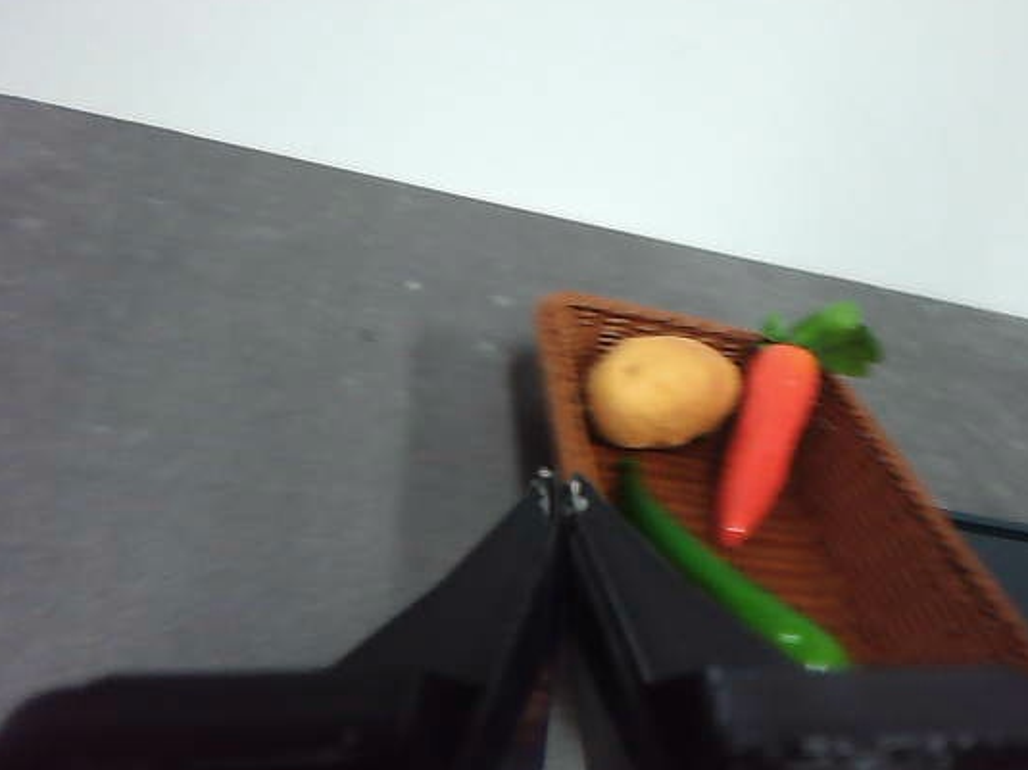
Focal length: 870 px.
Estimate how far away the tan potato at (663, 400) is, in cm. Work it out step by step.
Real size: about 6.1 cm
Edge pixels: (663, 336), (663, 448)
Size in the image = 448 - 336 = 112 px
Distance = focal length * real size / size in the image = 870 * 6.1 / 112 = 47.4 cm
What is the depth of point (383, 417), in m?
0.464
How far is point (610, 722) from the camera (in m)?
0.088
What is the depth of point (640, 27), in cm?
73.1
